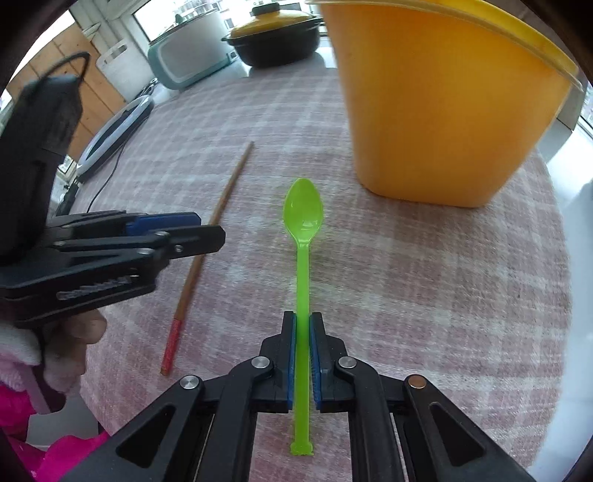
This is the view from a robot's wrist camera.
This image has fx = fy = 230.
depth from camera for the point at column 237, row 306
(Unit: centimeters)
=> I'd estimate 15.0 cm.
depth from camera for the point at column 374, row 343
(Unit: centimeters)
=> I'd estimate 12.3 cm.
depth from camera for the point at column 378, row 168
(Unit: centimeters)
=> I'd estimate 12.9 cm.
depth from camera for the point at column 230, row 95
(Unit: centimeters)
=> I'd estimate 26.6 cm.
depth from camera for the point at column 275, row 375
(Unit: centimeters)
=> I'd estimate 7.1 cm.
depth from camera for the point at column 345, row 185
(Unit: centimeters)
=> I'd estimate 16.5 cm.
